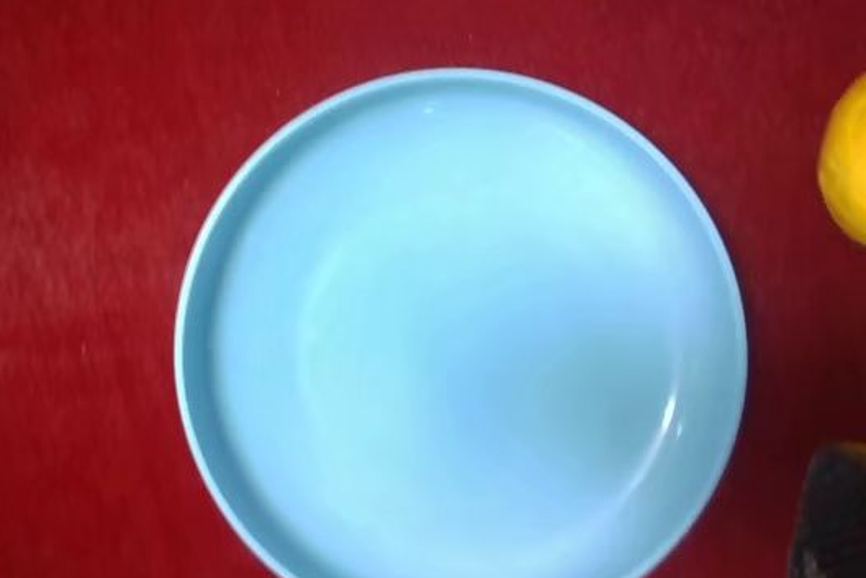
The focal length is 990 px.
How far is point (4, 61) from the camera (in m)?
0.395
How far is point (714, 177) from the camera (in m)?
0.397
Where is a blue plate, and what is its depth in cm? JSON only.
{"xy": [459, 354], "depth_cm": 39.9}
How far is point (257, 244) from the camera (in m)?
0.391
